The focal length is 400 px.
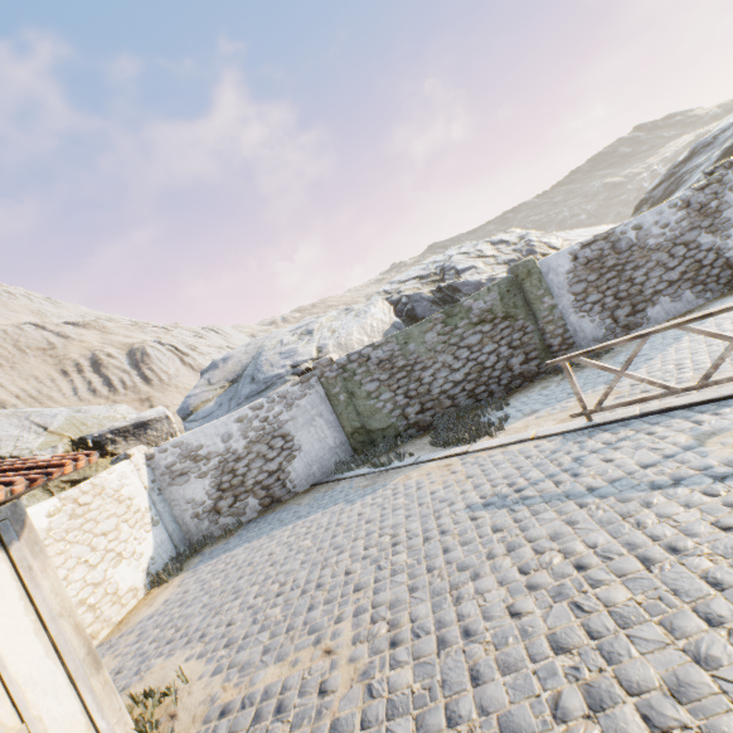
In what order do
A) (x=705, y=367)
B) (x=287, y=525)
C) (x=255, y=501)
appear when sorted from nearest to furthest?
(x=705, y=367)
(x=287, y=525)
(x=255, y=501)

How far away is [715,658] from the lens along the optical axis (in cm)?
263

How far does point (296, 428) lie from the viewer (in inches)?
467

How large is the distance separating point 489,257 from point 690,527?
59.1ft

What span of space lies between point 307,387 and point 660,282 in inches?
404

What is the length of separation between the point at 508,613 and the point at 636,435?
11.7 ft

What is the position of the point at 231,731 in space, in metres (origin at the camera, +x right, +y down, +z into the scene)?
(-1.33, 3.59, 4.00)

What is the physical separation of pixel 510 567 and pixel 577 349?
850 cm

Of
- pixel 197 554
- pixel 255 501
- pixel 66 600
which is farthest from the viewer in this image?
pixel 255 501

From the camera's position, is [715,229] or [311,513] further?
[715,229]

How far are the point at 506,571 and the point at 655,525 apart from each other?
1520 millimetres

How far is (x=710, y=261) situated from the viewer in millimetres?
10952

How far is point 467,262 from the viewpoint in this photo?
19783 mm

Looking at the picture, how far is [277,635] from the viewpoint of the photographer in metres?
5.22

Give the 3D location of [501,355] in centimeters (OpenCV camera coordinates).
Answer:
(386, -31, 1151)

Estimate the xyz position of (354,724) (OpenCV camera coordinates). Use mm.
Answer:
(-102, 3007, 3411)

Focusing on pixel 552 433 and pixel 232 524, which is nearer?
pixel 552 433

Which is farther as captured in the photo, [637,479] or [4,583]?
[637,479]

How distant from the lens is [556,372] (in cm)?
1133

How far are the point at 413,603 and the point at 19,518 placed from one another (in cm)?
447

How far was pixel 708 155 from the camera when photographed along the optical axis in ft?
76.7

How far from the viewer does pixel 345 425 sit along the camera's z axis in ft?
39.2

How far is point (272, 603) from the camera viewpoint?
6.09m
